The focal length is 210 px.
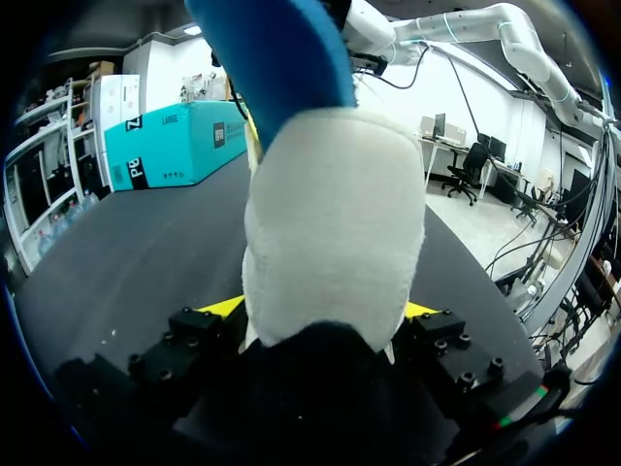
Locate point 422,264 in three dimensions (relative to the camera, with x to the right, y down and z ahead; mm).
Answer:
(106, 35, 180)

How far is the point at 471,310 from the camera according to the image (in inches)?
5.01

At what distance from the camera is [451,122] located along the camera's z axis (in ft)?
8.620

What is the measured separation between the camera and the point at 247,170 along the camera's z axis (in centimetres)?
40.7

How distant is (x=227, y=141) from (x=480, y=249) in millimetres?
2099

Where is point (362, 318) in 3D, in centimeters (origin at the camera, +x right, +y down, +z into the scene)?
(1.5, 2.9, 6.0)

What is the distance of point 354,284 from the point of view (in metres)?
0.058

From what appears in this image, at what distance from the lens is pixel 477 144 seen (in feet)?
6.201

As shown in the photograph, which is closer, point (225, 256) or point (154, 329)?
point (154, 329)

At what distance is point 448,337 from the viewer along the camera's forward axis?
0.199ft

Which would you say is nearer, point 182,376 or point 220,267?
point 182,376

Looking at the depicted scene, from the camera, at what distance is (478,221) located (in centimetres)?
194.5

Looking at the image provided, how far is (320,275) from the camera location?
0.057 meters

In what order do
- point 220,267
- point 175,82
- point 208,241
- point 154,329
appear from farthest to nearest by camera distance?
point 175,82
point 208,241
point 220,267
point 154,329

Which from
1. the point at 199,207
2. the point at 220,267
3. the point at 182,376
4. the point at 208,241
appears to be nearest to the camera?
the point at 182,376

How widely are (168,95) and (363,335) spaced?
3893 mm

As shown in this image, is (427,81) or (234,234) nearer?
(234,234)

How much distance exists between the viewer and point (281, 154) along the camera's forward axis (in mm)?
54

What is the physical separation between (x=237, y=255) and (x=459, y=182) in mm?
3719

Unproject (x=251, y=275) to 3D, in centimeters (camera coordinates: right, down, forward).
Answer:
(-2.0, 1.5, 6.3)

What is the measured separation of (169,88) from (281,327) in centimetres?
390.4

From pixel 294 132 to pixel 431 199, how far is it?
2.766 meters

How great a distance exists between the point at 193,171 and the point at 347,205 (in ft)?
1.177
